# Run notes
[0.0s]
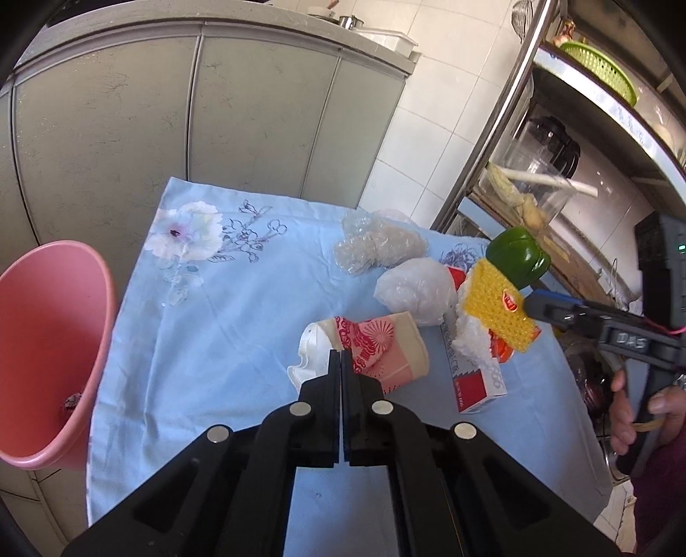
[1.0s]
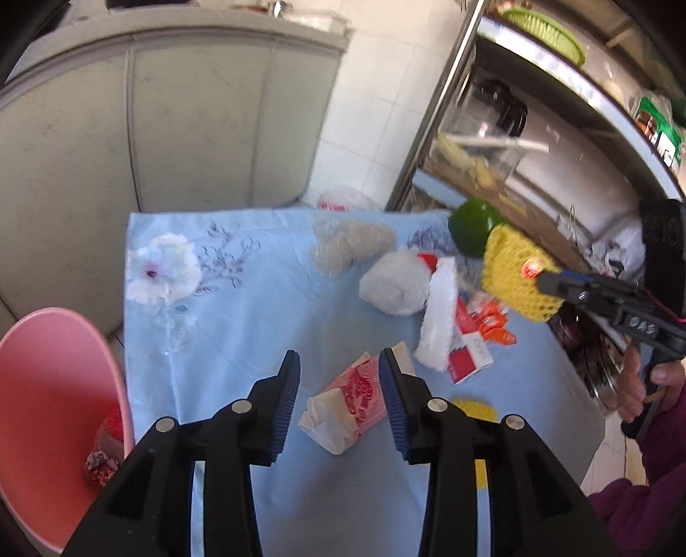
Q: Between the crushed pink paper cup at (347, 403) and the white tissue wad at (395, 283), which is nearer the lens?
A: The crushed pink paper cup
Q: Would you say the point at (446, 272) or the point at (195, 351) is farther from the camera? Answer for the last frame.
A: The point at (446, 272)
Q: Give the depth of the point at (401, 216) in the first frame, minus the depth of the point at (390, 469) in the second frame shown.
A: 0.853 meters
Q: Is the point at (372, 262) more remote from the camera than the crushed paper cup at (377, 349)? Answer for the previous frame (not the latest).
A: Yes
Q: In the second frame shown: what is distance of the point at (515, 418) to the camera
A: 0.063 meters
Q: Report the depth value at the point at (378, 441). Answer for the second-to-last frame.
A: 0.069 meters
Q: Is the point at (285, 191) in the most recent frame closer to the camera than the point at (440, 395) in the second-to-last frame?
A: No
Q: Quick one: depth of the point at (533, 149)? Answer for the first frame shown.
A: 0.501 meters
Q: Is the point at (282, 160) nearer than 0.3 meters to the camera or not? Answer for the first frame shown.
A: No
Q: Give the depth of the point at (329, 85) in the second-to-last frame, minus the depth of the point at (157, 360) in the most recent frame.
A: 0.421 meters
